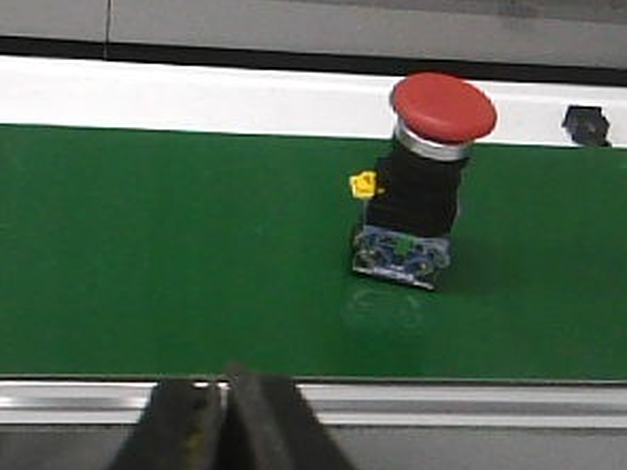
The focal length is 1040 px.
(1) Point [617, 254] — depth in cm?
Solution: Approx. 44 cm
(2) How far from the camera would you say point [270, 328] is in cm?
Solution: Approx. 38 cm
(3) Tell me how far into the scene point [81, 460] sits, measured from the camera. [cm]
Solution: Approx. 40 cm
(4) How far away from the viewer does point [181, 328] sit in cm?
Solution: Approx. 37 cm
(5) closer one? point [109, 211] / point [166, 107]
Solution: Point [109, 211]
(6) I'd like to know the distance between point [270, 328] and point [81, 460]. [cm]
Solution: Approx. 10 cm
